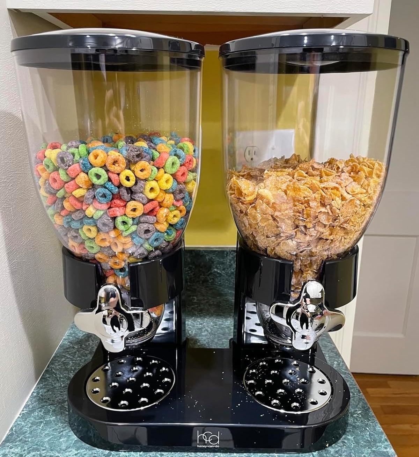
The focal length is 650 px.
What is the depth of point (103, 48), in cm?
54.8
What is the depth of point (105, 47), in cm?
54.7
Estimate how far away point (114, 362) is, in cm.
71.4
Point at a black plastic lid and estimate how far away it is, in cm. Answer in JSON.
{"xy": [106, 41], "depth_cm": 54.5}
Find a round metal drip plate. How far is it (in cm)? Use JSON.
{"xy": [287, 384], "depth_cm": 68.1}
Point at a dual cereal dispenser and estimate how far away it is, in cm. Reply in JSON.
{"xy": [149, 204], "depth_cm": 59.0}
